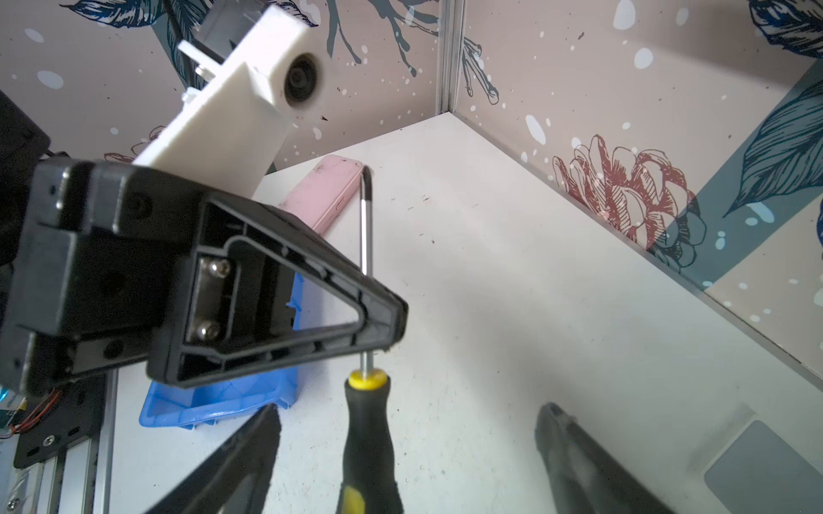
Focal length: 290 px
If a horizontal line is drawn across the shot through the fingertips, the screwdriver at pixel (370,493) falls below it.
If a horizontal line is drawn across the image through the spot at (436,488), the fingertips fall above it.
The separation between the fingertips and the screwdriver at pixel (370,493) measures 29 mm.
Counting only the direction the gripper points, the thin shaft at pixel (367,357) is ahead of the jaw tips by 18 mm.
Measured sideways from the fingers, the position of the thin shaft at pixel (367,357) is 16 mm left.
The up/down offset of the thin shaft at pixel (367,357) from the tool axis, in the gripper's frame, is 8 mm up.
